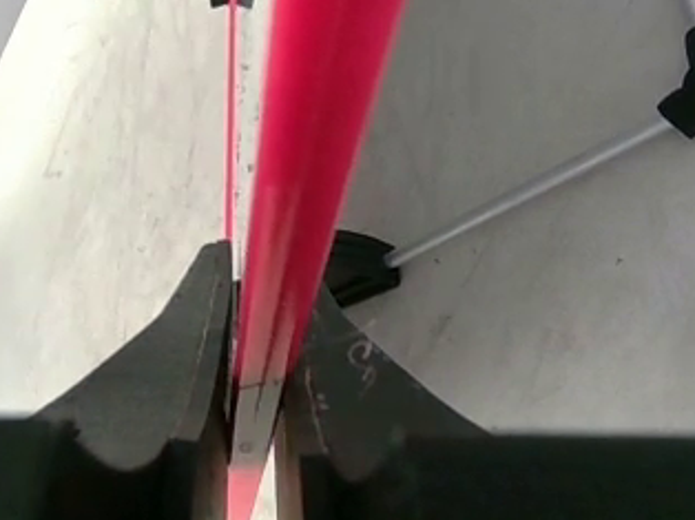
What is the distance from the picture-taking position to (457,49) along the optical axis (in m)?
0.266

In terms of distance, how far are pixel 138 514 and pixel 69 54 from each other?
22.42 inches

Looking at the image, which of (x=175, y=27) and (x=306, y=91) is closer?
(x=306, y=91)

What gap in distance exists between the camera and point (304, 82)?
0.058m

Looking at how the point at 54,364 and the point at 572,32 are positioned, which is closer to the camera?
the point at 572,32

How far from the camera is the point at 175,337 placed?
0.344 ft

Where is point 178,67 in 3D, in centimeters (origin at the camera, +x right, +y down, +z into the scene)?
(-8.6, -9.8, 42.6)

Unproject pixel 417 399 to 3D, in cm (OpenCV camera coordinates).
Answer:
(0.7, 1.4, 9.1)

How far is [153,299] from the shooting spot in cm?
37.8

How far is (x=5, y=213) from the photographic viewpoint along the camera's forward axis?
0.576 m

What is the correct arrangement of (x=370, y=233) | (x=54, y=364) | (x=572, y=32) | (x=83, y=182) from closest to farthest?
1. (x=572, y=32)
2. (x=370, y=233)
3. (x=54, y=364)
4. (x=83, y=182)

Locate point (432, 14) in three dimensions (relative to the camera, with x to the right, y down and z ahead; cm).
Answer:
(2.8, -8.0, 28.0)

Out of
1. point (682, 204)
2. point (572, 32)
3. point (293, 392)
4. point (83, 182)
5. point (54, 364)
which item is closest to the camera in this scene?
point (293, 392)

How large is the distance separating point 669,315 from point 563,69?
7.4 cm

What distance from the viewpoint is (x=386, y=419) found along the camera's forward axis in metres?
0.084

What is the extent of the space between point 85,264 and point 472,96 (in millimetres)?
263

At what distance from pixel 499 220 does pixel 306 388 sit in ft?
0.506

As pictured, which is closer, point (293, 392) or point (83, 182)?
point (293, 392)

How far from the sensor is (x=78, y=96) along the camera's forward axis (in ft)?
1.738

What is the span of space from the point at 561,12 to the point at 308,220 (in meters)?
0.189

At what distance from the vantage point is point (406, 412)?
86 millimetres

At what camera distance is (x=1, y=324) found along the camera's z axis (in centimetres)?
52.0

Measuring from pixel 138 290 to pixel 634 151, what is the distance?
0.812 feet
